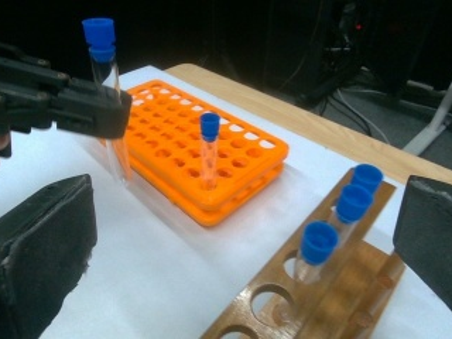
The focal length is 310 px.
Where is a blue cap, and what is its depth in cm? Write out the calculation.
Location: (319, 235)
Endpoints: (313, 265), (324, 222)
Span in the image = √((324 − 313)² + (265 − 222)²) = 44 px
Physical span ≈ 2.1 cm
Distance = focal length × physical span ÷ span in the image = 310 × 2.1 ÷ 44 = 14.8 cm
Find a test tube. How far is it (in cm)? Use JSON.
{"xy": [209, 117], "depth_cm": 24.0}
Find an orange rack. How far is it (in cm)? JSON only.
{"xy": [161, 137], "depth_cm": 34.8}
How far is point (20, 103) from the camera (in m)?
0.161
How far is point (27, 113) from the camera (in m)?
0.163
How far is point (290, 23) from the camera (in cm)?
143.6
